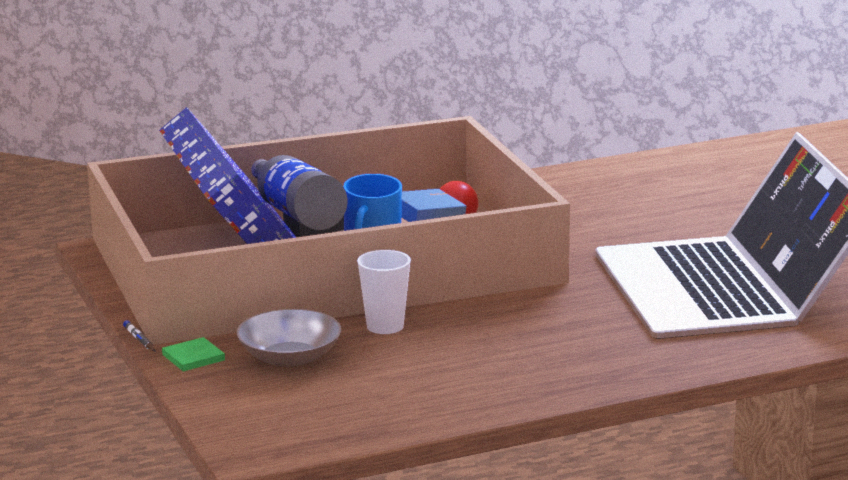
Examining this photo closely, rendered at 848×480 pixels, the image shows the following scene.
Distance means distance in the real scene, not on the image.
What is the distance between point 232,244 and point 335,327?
15.68 inches

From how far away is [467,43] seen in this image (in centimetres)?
544.5

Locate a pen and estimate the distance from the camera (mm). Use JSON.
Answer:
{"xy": [138, 335], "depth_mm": 2822}

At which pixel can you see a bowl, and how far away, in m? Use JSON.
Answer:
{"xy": [289, 336], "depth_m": 2.815}

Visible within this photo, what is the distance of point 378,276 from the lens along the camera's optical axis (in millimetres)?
2799

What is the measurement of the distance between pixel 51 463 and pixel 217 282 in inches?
68.40

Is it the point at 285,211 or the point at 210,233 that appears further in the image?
the point at 210,233

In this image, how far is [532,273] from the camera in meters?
2.97

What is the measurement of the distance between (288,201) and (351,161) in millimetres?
356

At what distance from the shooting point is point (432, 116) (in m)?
5.56

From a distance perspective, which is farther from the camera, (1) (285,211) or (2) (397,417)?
(1) (285,211)

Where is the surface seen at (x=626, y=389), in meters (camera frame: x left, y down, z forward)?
(-0.256, 0.189, 2.679)

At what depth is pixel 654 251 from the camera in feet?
10.06

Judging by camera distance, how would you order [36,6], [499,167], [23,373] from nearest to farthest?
[499,167] → [23,373] → [36,6]

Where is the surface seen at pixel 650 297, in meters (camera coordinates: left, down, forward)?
(-0.311, 0.079, 2.914)

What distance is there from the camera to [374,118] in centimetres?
563.9

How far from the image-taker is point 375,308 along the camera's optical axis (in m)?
2.82

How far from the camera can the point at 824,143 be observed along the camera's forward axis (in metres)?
3.52

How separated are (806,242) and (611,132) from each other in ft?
8.11
